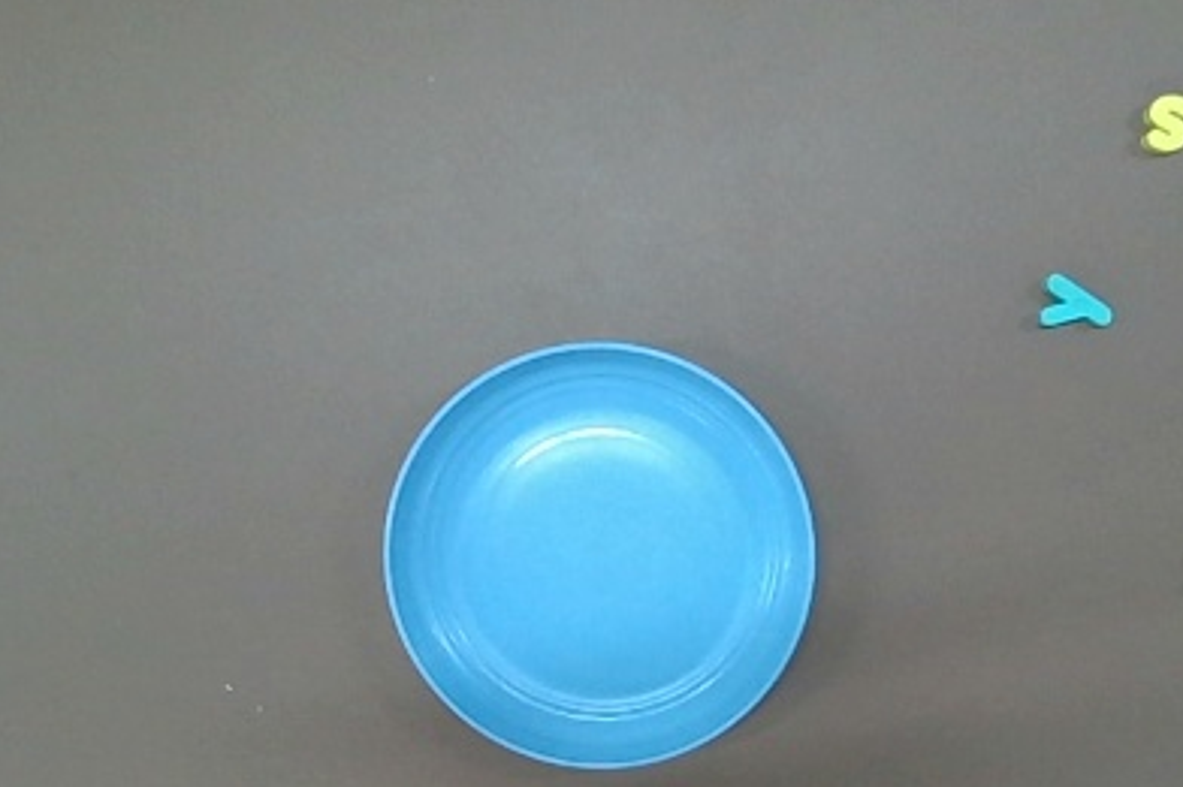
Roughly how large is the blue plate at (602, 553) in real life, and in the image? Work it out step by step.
Physical size ≈ 19.7 cm
Edge pixels: (384, 556), (816, 556)
Size in the image = 816 - 384 = 432 px
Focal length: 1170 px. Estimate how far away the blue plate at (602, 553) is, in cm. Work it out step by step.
Distance from the camera = focal length * physical size / size in the image = 1170 * 19.7 / 432 = 53.4 cm
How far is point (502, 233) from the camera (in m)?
0.540
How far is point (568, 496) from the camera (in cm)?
54.8
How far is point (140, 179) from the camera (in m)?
0.537
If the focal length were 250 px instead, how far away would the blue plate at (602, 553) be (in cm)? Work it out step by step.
Distance from the camera = focal length * physical size / size in the image = 250 * 19.7 / 432 = 11.4 cm
